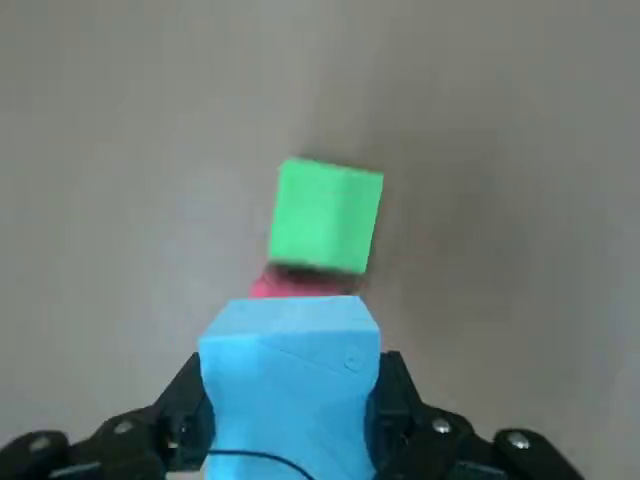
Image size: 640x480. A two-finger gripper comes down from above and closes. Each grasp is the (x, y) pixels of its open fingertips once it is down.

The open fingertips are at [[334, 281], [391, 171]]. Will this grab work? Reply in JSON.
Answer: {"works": true}

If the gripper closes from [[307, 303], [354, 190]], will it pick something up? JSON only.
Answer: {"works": false, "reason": "finger_hits_object"}

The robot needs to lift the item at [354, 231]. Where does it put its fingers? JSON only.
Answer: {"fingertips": [[261, 205], [382, 225]]}

